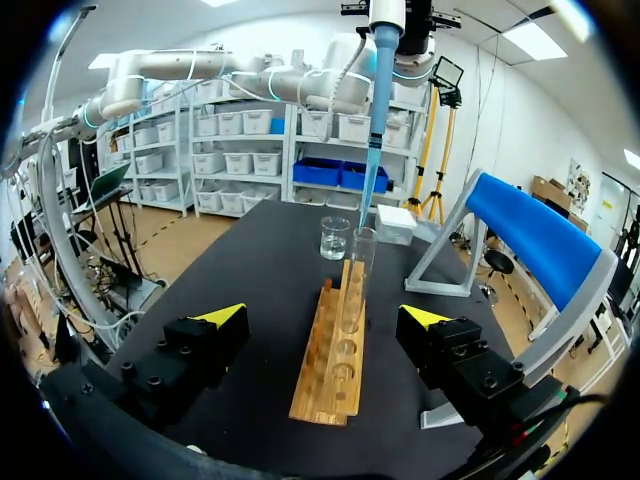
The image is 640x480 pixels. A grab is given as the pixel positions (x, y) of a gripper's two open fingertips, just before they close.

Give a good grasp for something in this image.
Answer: [[316, 231], [352, 236]]

